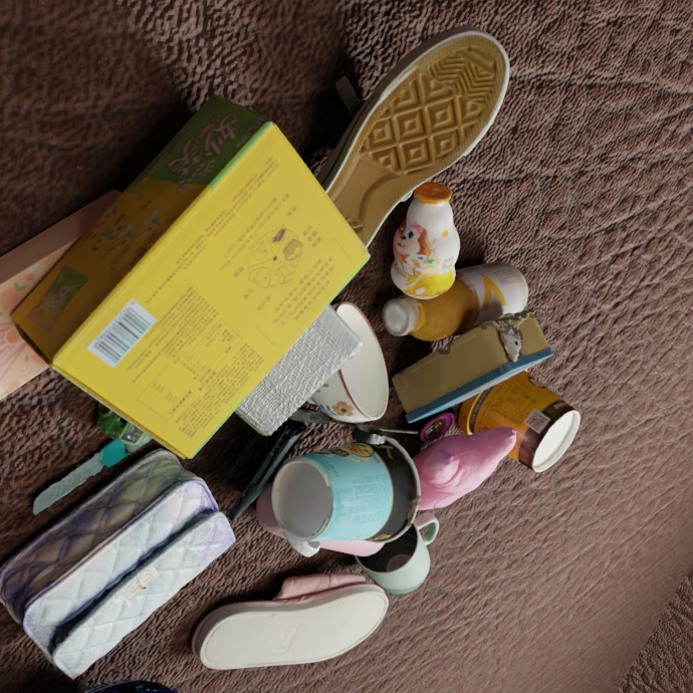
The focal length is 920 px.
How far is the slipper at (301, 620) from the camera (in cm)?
109.7
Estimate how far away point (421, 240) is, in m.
0.840
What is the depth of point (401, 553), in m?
1.124
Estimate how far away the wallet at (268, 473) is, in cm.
88.2
